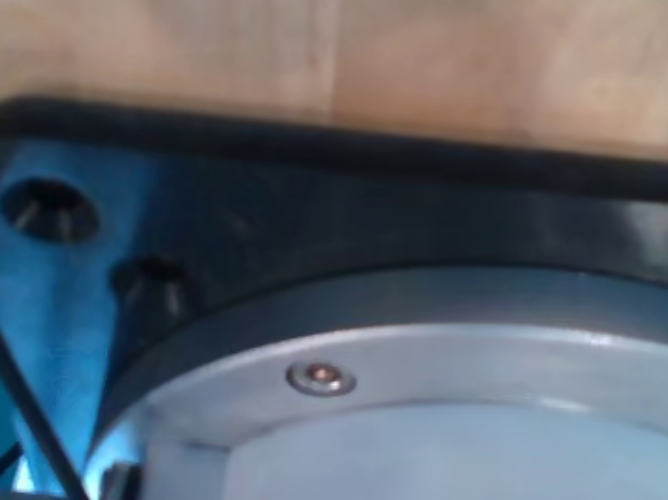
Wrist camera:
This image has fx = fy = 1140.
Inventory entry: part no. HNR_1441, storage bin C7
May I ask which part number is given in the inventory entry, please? HNR_1441
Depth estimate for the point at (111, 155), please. 0.133 m
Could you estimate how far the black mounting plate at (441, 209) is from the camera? 0.135 m
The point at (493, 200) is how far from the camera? 0.132 m
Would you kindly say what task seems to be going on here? No clear task can be made out, as the photo is just a blurry close-up of some hardware.
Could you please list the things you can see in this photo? I can see a dark plate with holes and a bluish sheen, a curved grey part with a small round fastener, a thin dark cable-like strip, and a blurry tan surface.
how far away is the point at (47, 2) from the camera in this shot 0.122 m
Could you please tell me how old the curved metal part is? I'm afraid the photo can't tell me how old it is.
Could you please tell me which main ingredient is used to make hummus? Chickpeas
